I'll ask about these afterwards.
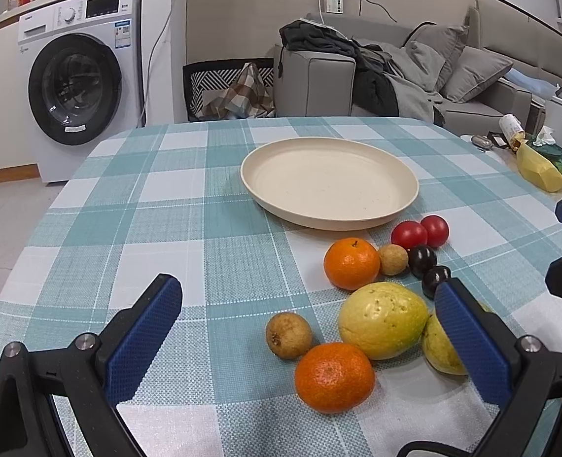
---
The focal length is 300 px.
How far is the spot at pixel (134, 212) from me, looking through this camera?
Its depth is about 30 cm.
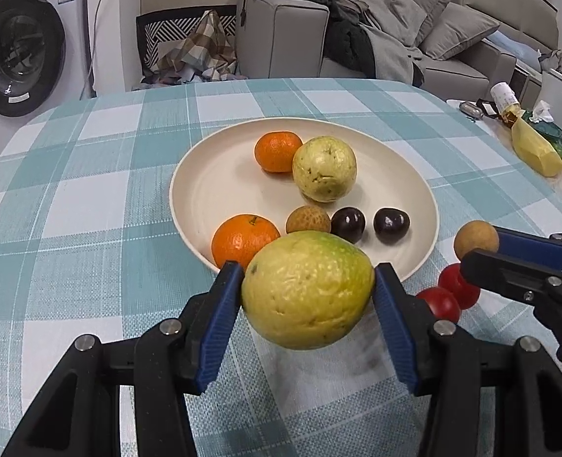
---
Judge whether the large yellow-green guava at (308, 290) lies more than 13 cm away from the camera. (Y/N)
N.
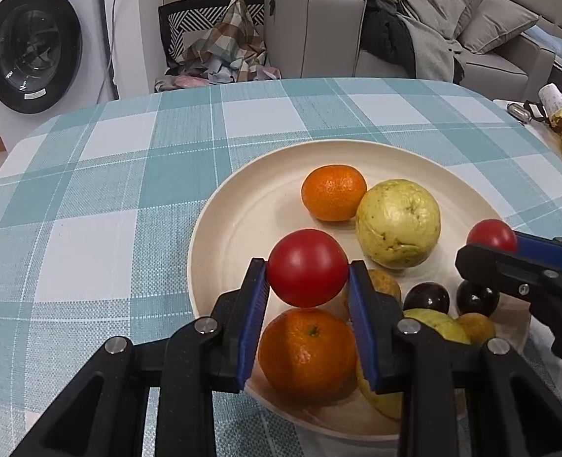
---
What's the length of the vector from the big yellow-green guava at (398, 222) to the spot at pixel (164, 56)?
Estimated: 154 cm.
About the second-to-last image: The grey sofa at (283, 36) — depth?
It's about 79 cm away.
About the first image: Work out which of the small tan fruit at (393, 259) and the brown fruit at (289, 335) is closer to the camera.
It's the brown fruit.
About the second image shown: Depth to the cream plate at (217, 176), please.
Roughly 24 cm from the viewpoint.
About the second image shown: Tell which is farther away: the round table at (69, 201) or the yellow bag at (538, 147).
the yellow bag
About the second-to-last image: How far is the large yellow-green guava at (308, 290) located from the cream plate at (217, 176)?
That's roughly 17 cm.
